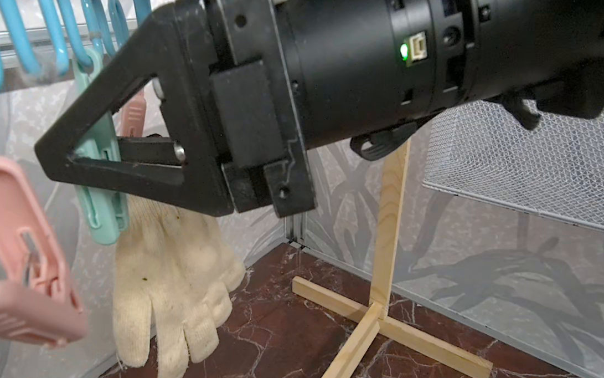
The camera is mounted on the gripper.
the surface at (x=154, y=70) depth value: 107 mm
the surface at (x=83, y=168) observed depth: 131 mm
depth at the surface at (x=319, y=43): 121 mm
